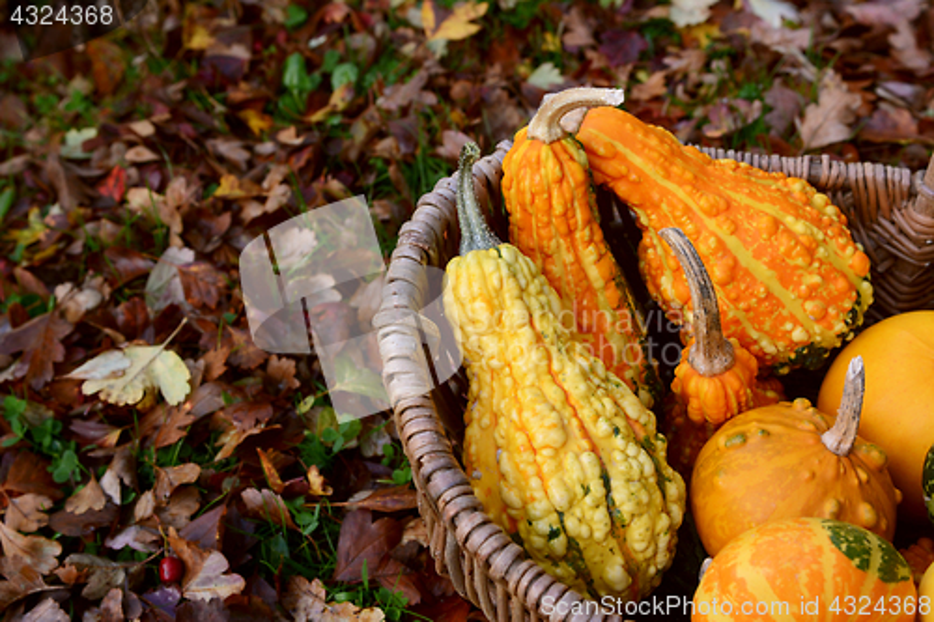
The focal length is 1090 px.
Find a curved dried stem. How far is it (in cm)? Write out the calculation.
Pixel: (703, 309)
Edge pixels: (677, 228), (718, 374)
Apparent size = √((718 − 677)² + (374 − 228)²) = 152 px
Physical size ≈ 5.9 cm
Depth = focal length × physical size / apparent size = 1090 × 5.9 / 152 = 42.3 cm
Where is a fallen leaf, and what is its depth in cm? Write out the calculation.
Pixel: (135, 374)
Edge pixels: (66, 376), (189, 372)
Apparent size = √((189 − 66)² + (376 − 372)²) = 123 px
Physical size ≈ 6.3 cm
Depth = focal length × physical size / apparent size = 1090 × 6.3 / 123 = 55.8 cm
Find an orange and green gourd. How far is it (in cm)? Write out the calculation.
Pixel: (555, 424)
Edge pixels: (462, 155), (637, 596)
Apparent size = √((637 − 462)² + (596 − 155)²) = 474 px
Physical size ≈ 17.9 cm
Depth = focal length × physical size / apparent size = 1090 × 17.9 / 474 = 41.2 cm
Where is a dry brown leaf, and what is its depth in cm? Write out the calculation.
Pixel: (830, 114)
Edge pixels: (811, 148), (843, 83)
Apparent size = √((843 − 811)² + (148 − 83)²) = 72 px
Physical size ≈ 4.2 cm
Depth = focal length × physical size / apparent size = 1090 × 4.2 / 72 = 63.6 cm
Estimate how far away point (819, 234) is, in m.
0.460
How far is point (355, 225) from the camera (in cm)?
61.8
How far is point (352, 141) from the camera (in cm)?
65.8
